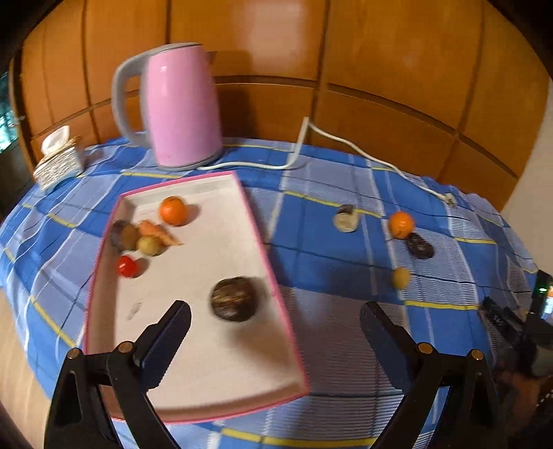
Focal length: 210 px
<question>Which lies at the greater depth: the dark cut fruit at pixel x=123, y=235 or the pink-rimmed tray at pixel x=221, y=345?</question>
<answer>dark cut fruit</answer>
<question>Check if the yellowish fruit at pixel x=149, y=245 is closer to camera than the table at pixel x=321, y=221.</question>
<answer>Yep</answer>
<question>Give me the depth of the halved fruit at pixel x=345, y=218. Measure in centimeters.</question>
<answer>27.0</answer>
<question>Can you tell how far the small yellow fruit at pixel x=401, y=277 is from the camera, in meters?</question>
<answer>0.217</answer>
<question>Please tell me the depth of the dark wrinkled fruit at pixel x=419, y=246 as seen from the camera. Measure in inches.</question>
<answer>9.7</answer>
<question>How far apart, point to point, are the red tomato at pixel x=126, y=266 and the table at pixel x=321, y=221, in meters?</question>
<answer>0.254</answer>
